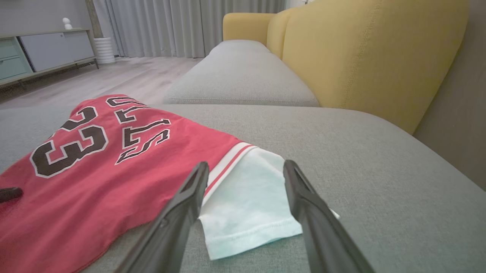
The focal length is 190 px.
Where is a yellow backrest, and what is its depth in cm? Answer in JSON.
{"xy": [364, 53], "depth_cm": 50.2}
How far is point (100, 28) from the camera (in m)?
2.692
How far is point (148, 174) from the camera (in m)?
0.197
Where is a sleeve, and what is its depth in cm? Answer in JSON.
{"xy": [246, 205], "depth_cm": 19.0}
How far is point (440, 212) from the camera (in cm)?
20.4
